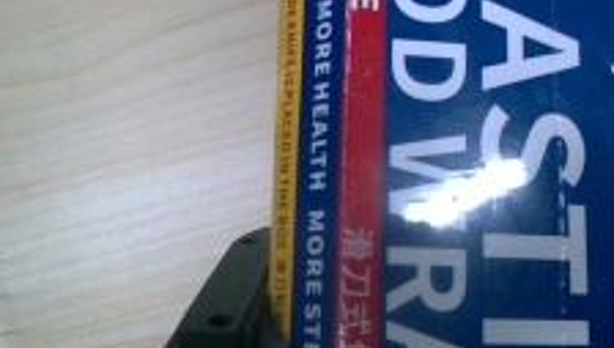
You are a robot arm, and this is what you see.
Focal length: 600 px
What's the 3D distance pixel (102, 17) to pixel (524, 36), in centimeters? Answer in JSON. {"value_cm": 18.3}
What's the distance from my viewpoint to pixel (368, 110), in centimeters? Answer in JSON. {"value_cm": 8.0}
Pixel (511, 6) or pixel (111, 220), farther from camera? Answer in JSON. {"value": "pixel (111, 220)"}
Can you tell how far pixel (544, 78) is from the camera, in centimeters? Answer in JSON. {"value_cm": 8.2}
